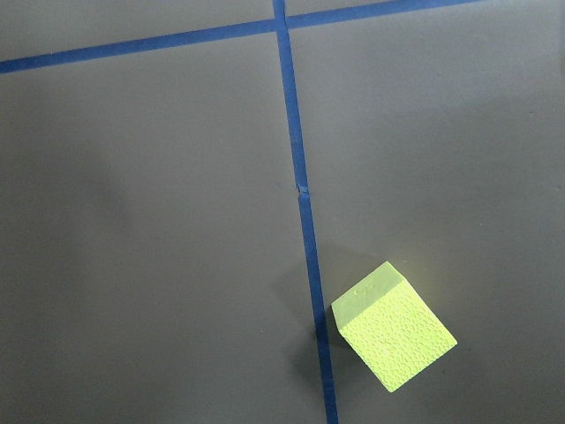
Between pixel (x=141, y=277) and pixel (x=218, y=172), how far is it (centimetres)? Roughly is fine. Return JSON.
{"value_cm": 11}
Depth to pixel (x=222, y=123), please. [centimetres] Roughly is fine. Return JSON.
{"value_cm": 33}
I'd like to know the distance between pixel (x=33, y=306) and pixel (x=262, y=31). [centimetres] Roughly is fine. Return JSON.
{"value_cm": 30}
